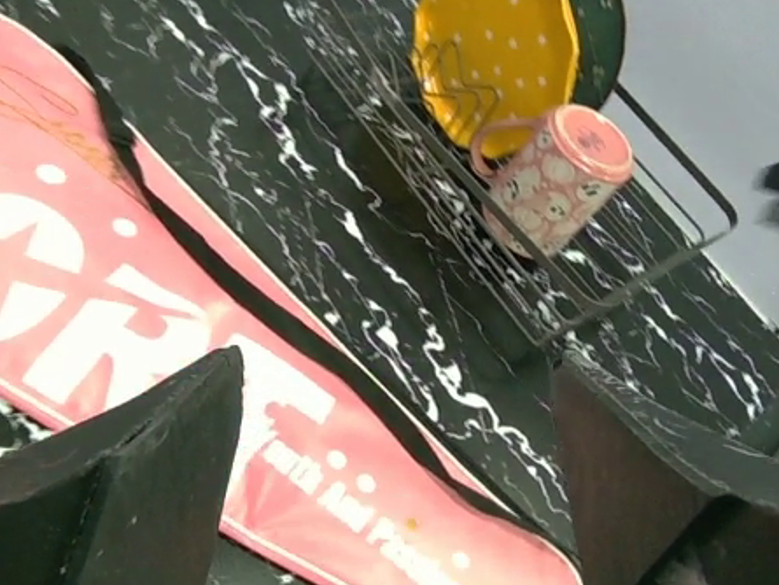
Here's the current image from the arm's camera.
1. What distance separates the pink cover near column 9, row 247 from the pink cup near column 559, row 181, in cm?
40.7 cm
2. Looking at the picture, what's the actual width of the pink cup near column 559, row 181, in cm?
11.4 cm
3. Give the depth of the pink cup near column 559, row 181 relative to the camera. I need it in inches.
22.1 in
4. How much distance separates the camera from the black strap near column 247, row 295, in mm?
485 mm
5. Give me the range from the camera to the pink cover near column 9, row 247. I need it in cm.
43.8 cm
